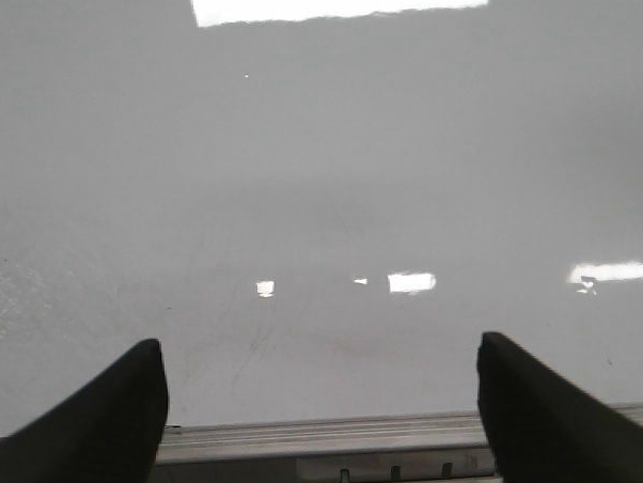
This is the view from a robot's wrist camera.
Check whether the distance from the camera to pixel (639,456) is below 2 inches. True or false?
false

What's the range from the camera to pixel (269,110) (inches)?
11.8 inches

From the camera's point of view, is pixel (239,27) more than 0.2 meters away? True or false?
true

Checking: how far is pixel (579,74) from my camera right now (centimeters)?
29.6 centimeters

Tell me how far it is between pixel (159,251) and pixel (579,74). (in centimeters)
26.0 centimeters

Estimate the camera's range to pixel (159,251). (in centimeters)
30.5 centimeters

